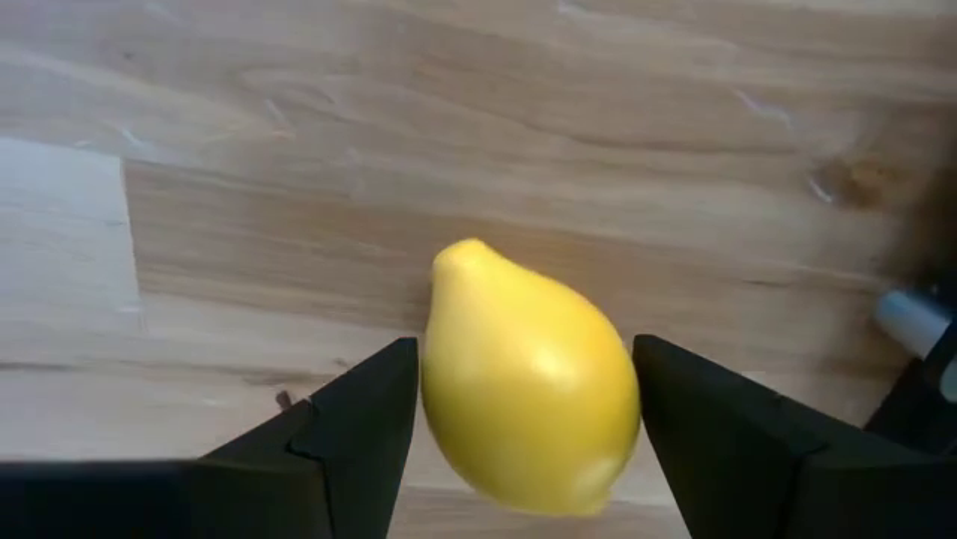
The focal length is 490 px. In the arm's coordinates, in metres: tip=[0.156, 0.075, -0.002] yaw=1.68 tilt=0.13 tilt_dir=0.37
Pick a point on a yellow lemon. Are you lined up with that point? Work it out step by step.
Yellow lemon: at (525, 381)
Where the gripper would land: (534, 351)
Gap right in the picture ≈ -0.005 m
Gap up in the picture ≈ 0.011 m (measured in the arm's xy plane; from this camera angle, the point appears below the landing spot)
Picture right, in the arm's axes = (cos(yaw), sin(yaw)) = (cos(1.68), sin(1.68)) = (-0.109, 0.994)
Picture up, in the arm's axes = (-sin(yaw), cos(yaw)) = (-0.994, -0.109)
Move = gap right × picture right + gap up × picture up = -0.005 × (-0.109, 0.994) + 0.011 × (-0.994, -0.109) = (-0.010, -0.006) m
Target = tip + move = (0.156, 0.075) + (-0.010, -0.006) = (0.146, 0.069) m
Length of the move = √((-0.010)² + (-0.006)²) = 0.012 m
Lined up (within 0.02 m)? 0.012 < 0.02, so yes
